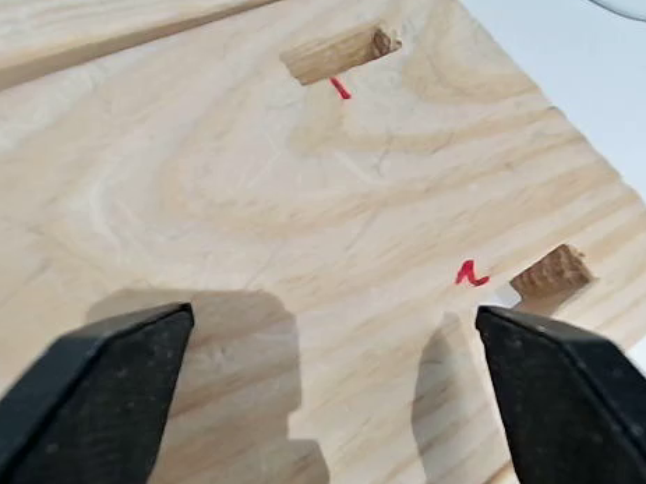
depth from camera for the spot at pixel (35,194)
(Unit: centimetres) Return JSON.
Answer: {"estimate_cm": 11.1}
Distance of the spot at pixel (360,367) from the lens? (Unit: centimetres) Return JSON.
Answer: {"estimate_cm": 10.3}
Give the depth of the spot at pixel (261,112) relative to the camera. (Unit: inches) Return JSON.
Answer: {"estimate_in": 5.2}
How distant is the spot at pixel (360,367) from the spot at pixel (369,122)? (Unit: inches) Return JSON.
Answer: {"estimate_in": 3.0}
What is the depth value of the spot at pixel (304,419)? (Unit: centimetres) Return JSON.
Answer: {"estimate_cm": 9.6}
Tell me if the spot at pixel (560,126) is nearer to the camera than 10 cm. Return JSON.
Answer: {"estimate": false}
